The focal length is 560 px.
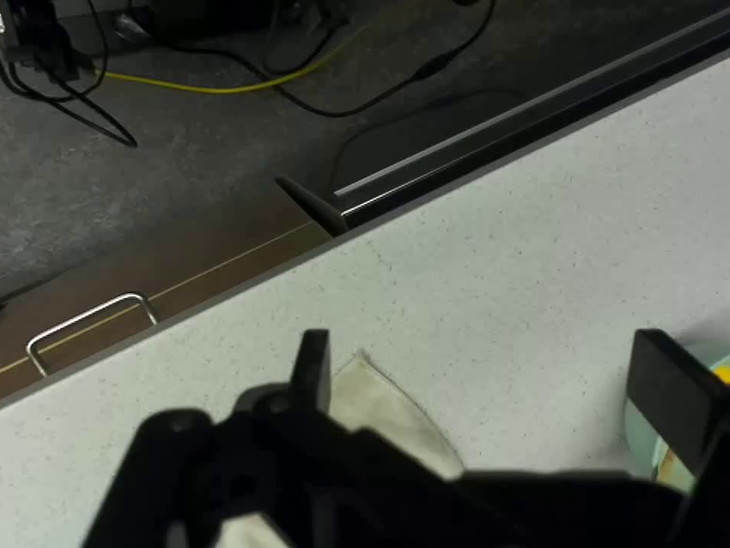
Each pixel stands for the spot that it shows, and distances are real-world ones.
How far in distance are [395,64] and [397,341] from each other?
3.566 ft

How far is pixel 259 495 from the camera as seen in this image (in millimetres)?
116

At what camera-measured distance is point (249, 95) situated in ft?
4.444

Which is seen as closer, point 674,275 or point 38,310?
point 674,275

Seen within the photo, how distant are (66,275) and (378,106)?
0.819 m

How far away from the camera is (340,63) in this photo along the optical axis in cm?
135.9

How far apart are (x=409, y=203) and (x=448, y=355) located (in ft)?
0.439

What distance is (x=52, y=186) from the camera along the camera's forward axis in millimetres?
1330

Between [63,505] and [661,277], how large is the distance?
1.733 feet

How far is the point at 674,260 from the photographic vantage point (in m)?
0.480

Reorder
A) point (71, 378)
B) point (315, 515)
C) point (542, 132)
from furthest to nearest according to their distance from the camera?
point (542, 132)
point (71, 378)
point (315, 515)

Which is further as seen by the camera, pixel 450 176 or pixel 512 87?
pixel 512 87

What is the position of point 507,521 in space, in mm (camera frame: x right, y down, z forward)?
(19, 34, 76)

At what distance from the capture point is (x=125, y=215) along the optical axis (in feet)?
4.527

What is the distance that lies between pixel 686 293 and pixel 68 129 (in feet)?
4.295

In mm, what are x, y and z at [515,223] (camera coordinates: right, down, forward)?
(125, -42, 461)

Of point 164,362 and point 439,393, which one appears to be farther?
point 439,393

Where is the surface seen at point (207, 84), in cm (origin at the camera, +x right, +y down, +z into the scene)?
(-36.9, -44.4, 131.0)

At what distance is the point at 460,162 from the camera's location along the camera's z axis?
1.659 feet

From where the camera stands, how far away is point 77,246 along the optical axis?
1381 mm

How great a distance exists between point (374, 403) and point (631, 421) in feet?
0.759

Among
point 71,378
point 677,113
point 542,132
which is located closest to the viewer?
point 71,378

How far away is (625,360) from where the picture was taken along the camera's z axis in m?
0.497
